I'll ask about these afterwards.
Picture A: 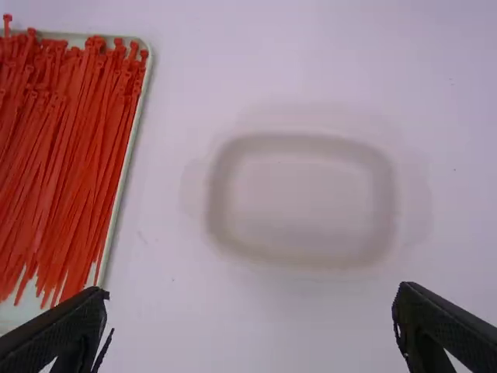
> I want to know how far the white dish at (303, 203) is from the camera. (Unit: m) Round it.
0.33 m
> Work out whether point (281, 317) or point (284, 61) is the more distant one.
point (284, 61)
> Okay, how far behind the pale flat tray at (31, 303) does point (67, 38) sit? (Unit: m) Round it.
0.07 m
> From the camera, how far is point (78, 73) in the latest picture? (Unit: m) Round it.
0.38 m
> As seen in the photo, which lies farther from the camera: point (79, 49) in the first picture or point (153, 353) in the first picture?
point (79, 49) in the first picture
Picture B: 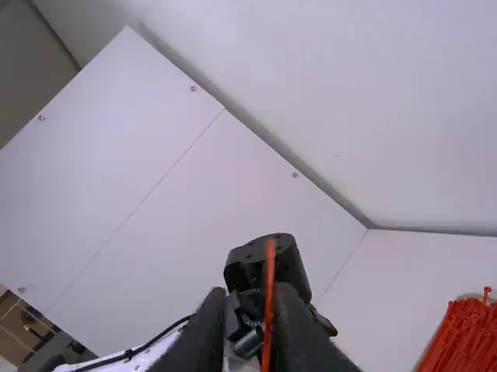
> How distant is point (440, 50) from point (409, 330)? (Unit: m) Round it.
0.50 m
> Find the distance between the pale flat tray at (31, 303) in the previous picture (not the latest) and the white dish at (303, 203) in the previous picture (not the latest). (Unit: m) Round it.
0.32 m
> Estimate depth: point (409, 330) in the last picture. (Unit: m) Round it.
0.59 m
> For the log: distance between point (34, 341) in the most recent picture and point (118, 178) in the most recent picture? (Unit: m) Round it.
2.23 m
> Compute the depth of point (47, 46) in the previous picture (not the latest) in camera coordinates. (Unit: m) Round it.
0.41 m
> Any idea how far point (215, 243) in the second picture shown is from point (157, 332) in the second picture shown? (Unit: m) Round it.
0.29 m
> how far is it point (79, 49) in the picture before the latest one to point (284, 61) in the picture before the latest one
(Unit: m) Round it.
0.27 m
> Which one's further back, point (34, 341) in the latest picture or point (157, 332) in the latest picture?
point (34, 341) in the latest picture
